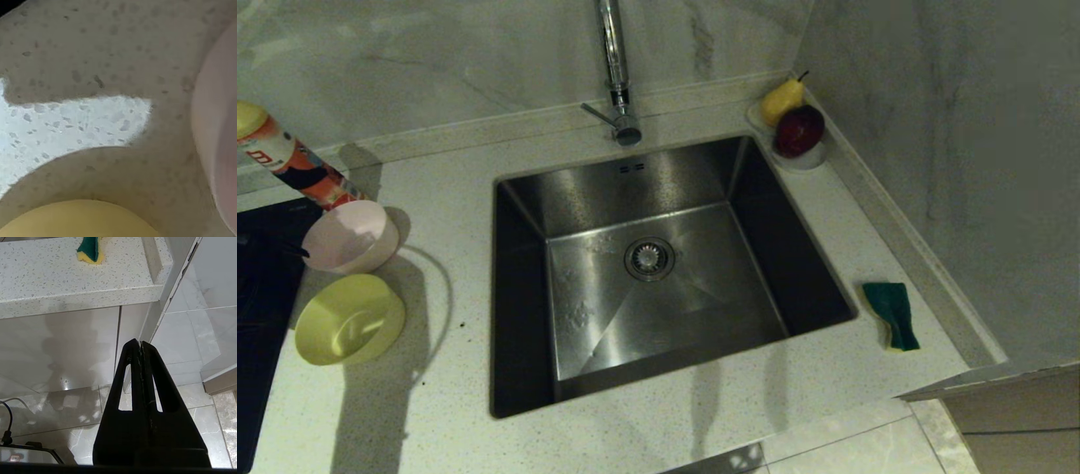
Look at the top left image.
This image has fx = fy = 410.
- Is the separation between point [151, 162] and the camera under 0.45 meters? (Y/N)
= Y
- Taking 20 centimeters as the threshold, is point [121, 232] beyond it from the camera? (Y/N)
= N
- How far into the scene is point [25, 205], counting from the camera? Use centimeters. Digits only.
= 18.9
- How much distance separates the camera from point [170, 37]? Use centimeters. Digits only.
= 17.6
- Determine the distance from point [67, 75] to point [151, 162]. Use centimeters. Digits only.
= 6.0
